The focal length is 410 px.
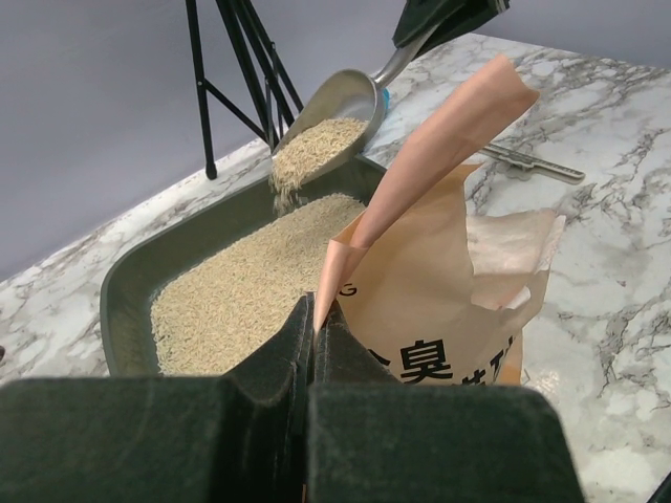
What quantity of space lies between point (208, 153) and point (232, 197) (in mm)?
173

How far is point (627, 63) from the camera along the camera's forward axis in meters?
0.656

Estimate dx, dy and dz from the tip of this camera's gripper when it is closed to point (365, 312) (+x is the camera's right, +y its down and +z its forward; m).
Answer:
(0.017, 0.003, 0.011)

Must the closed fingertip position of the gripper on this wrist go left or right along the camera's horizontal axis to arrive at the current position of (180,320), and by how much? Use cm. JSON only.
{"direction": "left", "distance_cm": 17.8}

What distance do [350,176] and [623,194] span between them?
1.067 ft

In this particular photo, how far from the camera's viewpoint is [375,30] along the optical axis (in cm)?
78.7

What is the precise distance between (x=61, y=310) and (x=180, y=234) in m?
0.203

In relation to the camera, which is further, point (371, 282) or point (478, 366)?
point (478, 366)

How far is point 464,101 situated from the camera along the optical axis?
0.100 m

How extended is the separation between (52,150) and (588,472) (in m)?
0.724

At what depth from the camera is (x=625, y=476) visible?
293 mm

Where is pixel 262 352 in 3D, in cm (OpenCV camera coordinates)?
(-1.7, 2.2, 9.5)

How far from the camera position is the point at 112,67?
573 mm

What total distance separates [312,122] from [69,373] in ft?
1.302

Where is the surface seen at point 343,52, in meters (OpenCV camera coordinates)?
(0.009, -0.384, 0.771)

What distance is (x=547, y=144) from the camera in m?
0.560

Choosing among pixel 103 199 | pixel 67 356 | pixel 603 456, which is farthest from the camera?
pixel 103 199

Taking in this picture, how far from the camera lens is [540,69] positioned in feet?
2.289

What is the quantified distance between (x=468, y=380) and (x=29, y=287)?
65.0 cm

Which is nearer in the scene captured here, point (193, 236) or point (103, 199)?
point (193, 236)

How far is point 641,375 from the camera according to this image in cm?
33.6

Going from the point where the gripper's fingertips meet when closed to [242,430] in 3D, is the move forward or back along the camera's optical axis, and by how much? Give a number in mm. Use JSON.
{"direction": "back", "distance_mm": 104}

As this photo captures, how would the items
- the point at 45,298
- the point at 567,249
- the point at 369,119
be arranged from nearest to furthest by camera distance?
the point at 369,119 → the point at 567,249 → the point at 45,298

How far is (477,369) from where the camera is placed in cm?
19.1

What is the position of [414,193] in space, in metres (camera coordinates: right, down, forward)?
(0.022, -0.018, 0.117)

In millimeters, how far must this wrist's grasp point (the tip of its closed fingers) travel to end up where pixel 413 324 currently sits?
44

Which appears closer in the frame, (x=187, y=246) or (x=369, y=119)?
(x=369, y=119)
